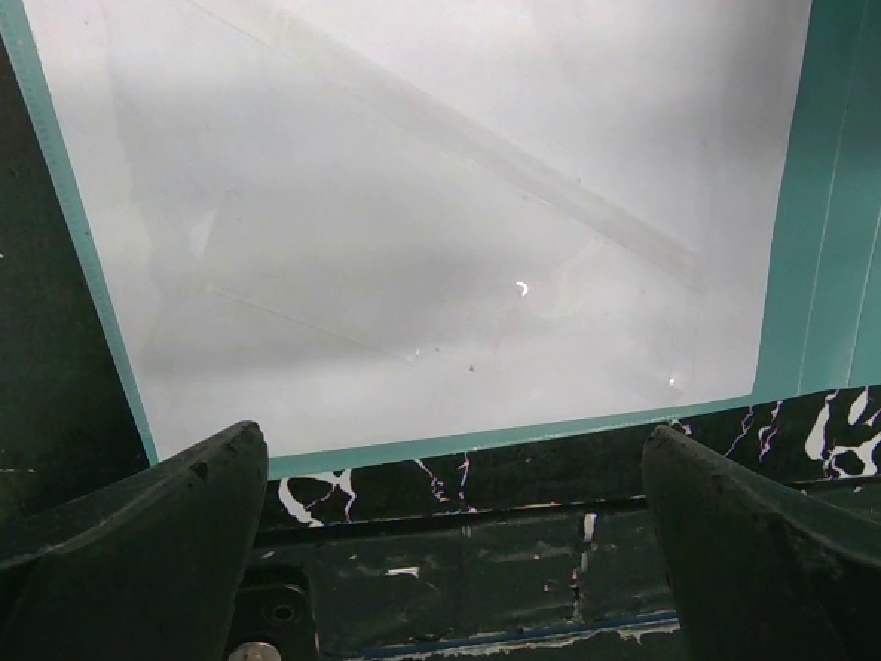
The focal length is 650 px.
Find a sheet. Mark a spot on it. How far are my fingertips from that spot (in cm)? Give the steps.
Where the fingertips would meet: pixel (452, 439), depth ≈ 14.9 cm
Sheet: pixel (428, 196), depth ≈ 18.9 cm
Ahead = object depth - fingertip depth = 18.9 - 14.9 = 4.0 cm
Right of the fingertips ≈ -0.8 cm
Down from the fingertips ≈ -6.6 cm
Total distance = √(ahead² + right² + down²) = √(4.0² + (-0.8)² + (-6.6)²) = 7.8 cm
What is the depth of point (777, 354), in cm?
23.4
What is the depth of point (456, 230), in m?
0.19
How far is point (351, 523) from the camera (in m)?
0.24
